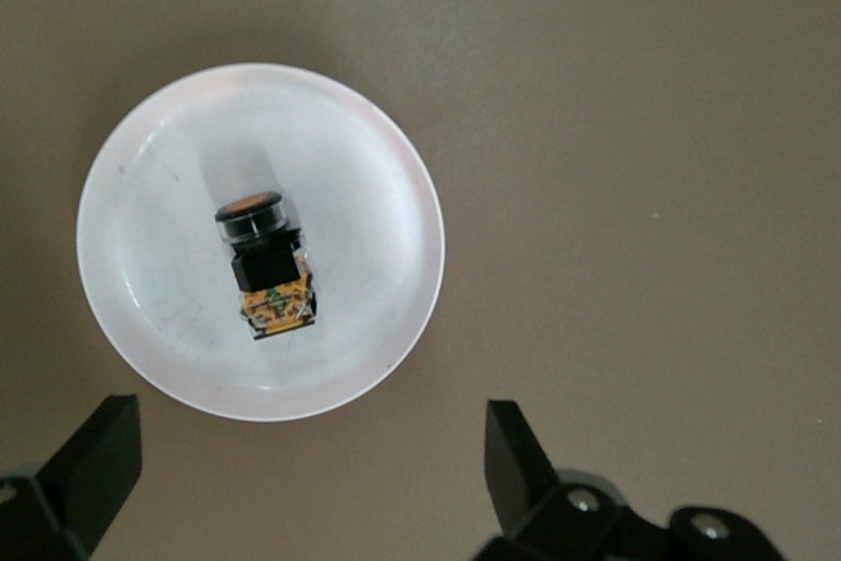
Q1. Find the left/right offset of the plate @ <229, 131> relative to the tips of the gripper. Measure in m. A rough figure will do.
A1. 0.05 to the left

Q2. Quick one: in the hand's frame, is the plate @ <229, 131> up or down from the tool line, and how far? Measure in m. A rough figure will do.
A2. 0.08 up

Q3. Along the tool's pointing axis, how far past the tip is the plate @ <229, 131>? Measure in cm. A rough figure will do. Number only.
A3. 15

